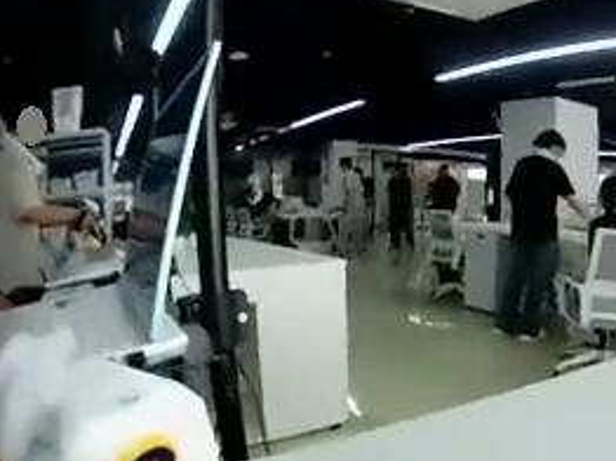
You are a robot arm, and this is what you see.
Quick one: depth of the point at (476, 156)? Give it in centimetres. About 592.3 centimetres
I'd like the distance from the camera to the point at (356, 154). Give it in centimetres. About 574.6 centimetres
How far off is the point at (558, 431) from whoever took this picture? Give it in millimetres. About 477 millimetres
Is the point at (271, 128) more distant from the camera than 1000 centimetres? No
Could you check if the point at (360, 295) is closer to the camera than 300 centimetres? No
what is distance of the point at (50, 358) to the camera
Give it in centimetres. About 15.7 centimetres
